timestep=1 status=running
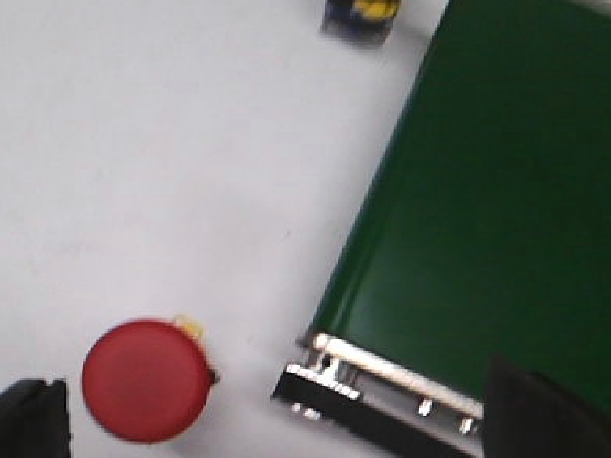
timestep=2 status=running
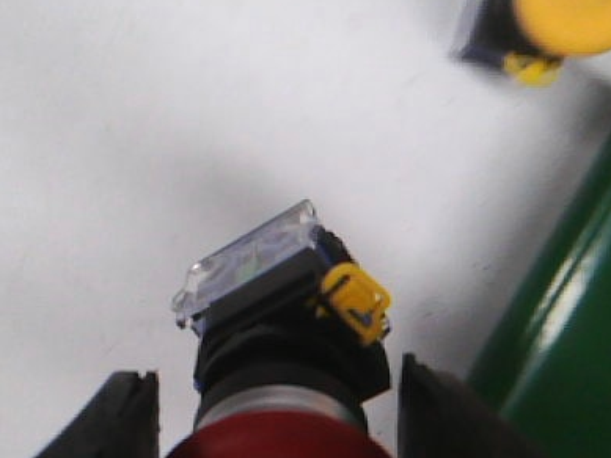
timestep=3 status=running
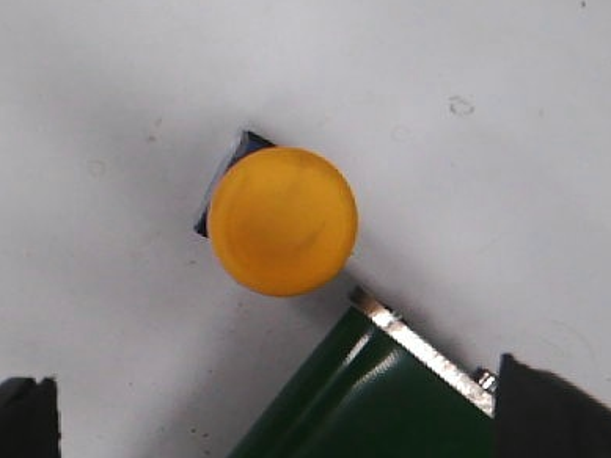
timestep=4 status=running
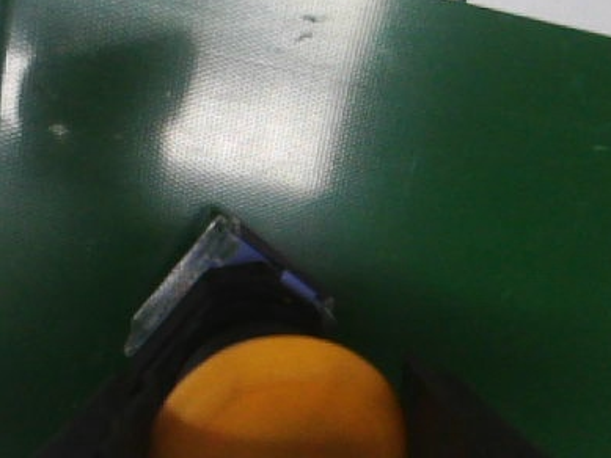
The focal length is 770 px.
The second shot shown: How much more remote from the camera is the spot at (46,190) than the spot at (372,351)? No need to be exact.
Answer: around 13 cm
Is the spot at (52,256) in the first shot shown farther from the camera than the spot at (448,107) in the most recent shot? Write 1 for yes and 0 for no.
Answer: 1
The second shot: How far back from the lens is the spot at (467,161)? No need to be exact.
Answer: around 29 cm
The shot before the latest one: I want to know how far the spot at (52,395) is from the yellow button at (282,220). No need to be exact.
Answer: around 9 cm
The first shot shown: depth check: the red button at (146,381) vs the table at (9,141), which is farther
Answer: the table
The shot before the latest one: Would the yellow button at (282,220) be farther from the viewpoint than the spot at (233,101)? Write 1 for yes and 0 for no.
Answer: 0
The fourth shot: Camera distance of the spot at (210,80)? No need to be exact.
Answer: around 18 cm
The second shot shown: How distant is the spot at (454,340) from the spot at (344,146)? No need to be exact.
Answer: around 9 cm
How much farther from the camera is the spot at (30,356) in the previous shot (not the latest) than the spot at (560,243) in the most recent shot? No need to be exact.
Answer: 6 cm
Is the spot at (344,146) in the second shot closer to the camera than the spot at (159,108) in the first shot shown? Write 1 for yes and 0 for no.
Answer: 1
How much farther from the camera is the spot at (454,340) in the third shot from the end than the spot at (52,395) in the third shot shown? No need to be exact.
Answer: 19 cm
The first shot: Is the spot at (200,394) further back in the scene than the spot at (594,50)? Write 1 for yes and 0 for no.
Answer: 0
